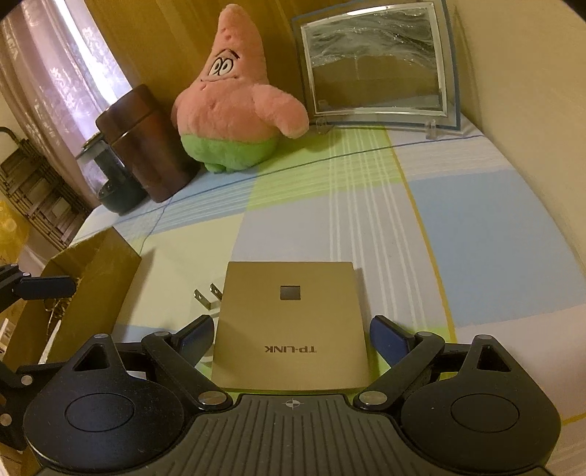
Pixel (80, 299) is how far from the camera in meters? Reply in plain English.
The distance between the lens and pixel (80, 299) is 0.222 m.
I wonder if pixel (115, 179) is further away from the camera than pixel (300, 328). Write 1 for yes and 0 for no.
1
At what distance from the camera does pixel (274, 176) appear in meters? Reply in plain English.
The range from the camera to pixel (274, 176) is 0.328 m.
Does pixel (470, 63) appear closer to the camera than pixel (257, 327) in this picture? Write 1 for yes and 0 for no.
0
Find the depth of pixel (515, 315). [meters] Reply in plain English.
Pixel (515, 315) appears at a camera distance of 0.123 m.
